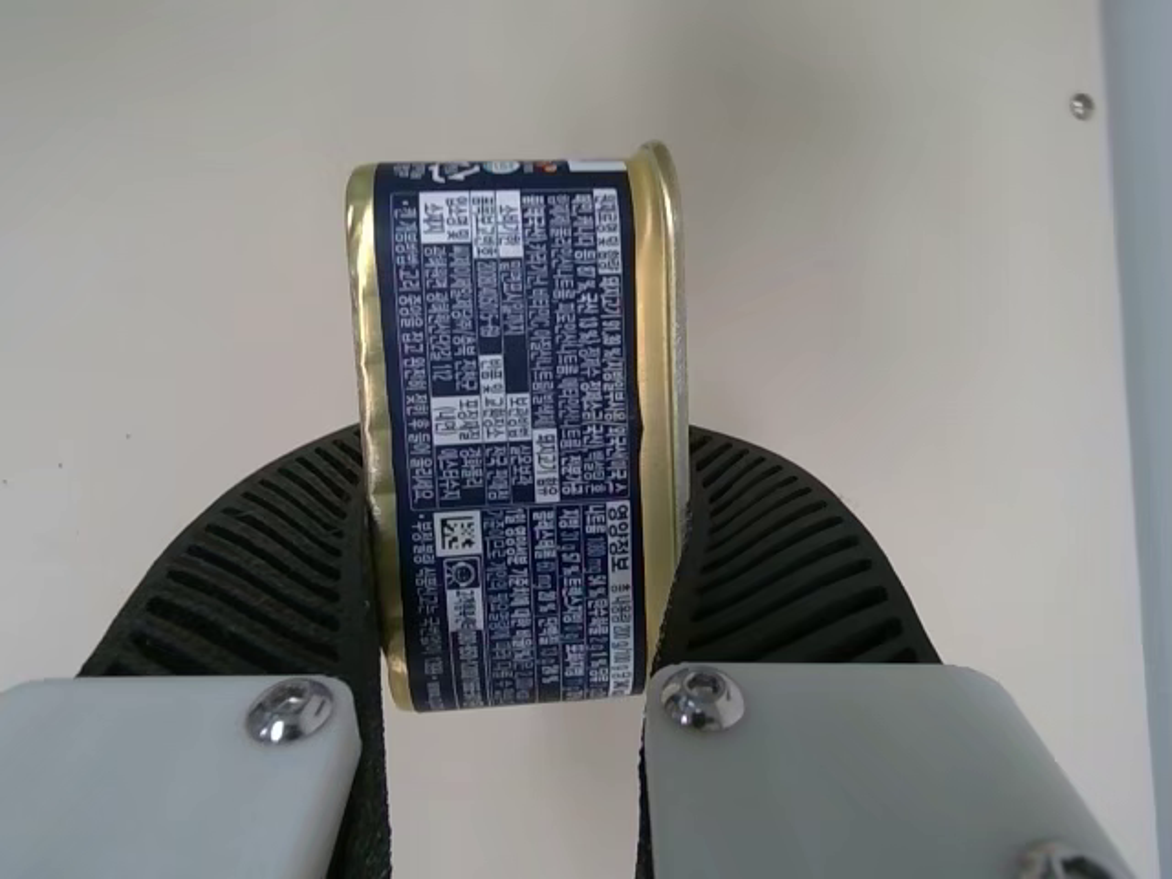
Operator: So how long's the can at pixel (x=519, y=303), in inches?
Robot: About 3.0 in
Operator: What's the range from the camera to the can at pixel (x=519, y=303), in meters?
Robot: About 0.098 m
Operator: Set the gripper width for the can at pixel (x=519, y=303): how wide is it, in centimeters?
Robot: About 4.5 cm
